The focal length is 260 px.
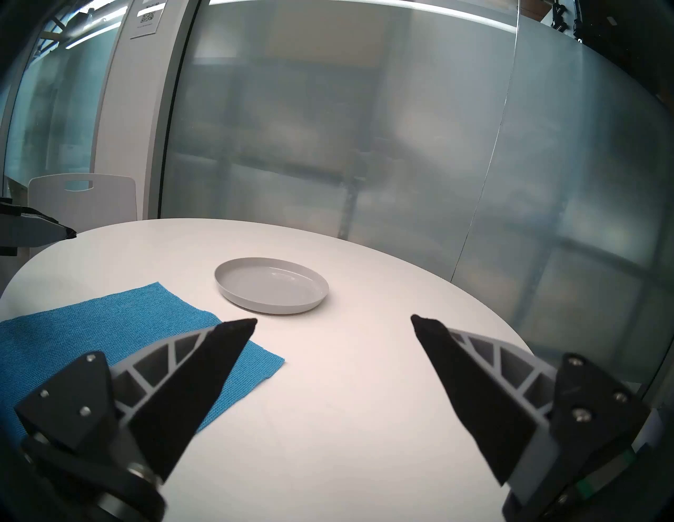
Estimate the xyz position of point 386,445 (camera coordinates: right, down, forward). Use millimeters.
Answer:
(44, 158, 194)

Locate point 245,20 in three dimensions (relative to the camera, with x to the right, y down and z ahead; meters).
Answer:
(-0.376, -0.994, 0.919)

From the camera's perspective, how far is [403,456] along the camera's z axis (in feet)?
0.61

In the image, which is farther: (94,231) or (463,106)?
(463,106)

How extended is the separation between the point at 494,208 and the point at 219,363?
996mm

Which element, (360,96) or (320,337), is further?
(360,96)

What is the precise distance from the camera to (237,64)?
0.97m

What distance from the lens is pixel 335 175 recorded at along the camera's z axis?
986 mm

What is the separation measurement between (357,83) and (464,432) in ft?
3.43

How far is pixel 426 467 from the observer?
178 mm

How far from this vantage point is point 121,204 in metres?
0.92

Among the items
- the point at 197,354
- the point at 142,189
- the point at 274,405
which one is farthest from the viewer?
the point at 142,189

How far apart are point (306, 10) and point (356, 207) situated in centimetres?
81.9

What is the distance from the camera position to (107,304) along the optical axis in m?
0.27

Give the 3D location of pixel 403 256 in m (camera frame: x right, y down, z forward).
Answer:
(0.268, 0.008, 0.980)

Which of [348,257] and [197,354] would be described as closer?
[197,354]

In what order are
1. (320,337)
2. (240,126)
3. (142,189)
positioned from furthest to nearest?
1. (142,189)
2. (240,126)
3. (320,337)

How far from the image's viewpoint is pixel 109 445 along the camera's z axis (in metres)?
0.04

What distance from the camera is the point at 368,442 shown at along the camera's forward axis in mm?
194

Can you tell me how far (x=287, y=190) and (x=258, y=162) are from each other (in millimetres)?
173

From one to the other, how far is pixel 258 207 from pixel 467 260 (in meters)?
0.87

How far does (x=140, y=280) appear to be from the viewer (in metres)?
0.34

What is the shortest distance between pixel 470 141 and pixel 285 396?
0.95 m
